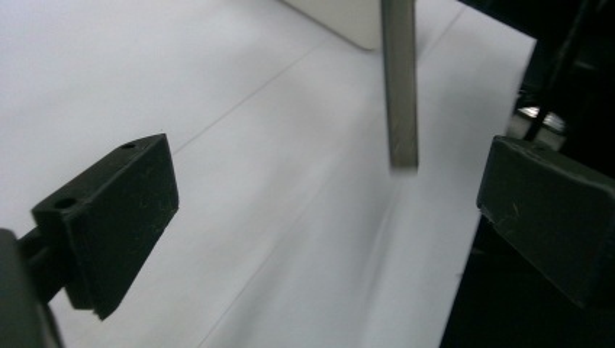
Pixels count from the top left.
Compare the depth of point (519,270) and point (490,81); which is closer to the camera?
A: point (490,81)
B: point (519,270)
B

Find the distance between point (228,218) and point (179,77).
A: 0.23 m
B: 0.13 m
B

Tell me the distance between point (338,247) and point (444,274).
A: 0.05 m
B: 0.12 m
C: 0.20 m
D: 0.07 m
D

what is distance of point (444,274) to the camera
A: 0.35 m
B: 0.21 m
B

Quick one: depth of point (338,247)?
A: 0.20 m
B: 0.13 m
A

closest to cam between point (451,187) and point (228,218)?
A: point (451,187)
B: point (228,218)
B

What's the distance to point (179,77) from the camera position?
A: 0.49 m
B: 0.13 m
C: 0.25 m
C

